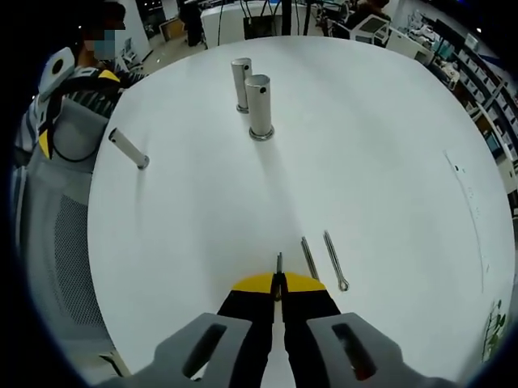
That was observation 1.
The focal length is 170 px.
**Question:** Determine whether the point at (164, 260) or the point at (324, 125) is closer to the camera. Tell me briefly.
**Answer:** Should be the point at (164, 260).

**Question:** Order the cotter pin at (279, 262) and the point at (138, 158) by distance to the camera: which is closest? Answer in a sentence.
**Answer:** Pretty sure it's the cotter pin at (279, 262).

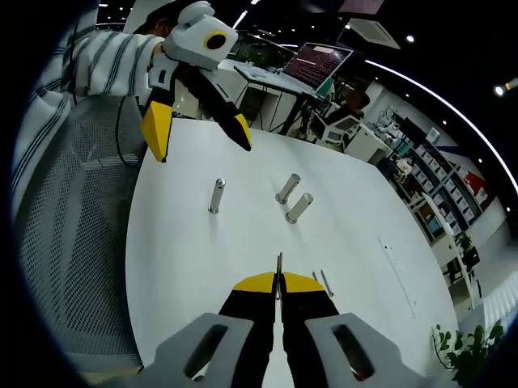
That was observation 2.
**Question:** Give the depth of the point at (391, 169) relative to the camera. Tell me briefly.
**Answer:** 296.6 cm or so.

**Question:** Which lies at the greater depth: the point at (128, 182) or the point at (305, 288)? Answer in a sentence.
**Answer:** The point at (128, 182), it's more distant.

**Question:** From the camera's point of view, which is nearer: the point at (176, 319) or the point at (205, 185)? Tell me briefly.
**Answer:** the point at (176, 319)

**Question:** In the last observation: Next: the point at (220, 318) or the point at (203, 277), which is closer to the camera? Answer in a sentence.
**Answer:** The point at (220, 318) is closest.

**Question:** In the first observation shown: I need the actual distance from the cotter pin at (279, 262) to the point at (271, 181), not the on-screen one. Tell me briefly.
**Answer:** Best guess: 6.9 cm.

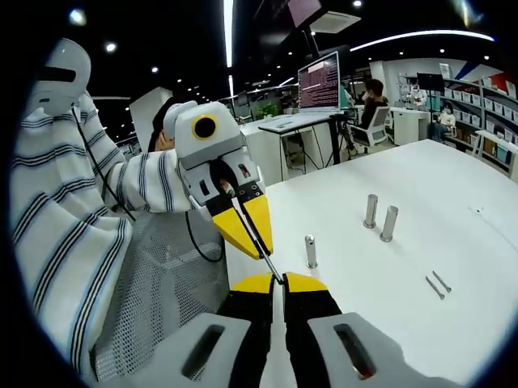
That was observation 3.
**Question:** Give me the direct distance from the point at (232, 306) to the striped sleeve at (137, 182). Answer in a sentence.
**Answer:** That's roughly 27.0 cm.

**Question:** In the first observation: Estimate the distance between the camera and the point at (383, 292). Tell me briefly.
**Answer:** 11.0 cm or so.

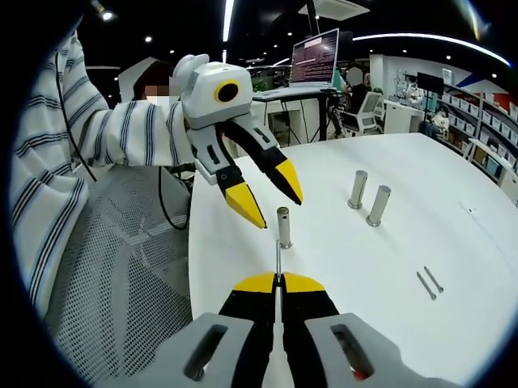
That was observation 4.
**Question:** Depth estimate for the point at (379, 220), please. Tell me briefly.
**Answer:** Roughly 22.4 cm.

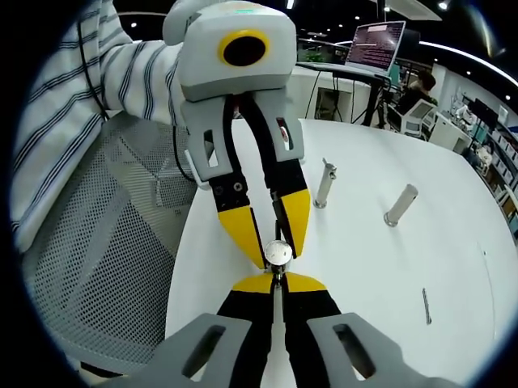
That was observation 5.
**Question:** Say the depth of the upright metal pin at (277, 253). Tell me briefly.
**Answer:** 11.1 cm or so.

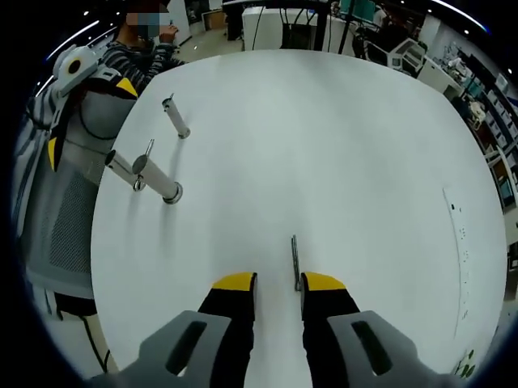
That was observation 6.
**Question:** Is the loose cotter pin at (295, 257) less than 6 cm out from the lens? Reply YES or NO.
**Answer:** NO

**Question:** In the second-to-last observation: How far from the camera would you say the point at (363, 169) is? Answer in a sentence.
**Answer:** Its depth is about 28.6 cm.

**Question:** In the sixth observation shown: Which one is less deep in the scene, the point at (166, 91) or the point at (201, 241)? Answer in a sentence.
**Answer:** The point at (201, 241) sits closer.

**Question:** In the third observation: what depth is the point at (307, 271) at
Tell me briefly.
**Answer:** 25.0 cm.

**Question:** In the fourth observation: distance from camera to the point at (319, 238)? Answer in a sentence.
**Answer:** I'd say 23.1 cm.

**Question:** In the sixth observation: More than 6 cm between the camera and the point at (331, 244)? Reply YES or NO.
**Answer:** YES

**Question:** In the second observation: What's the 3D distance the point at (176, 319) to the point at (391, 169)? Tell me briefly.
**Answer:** 398.0 cm or so.

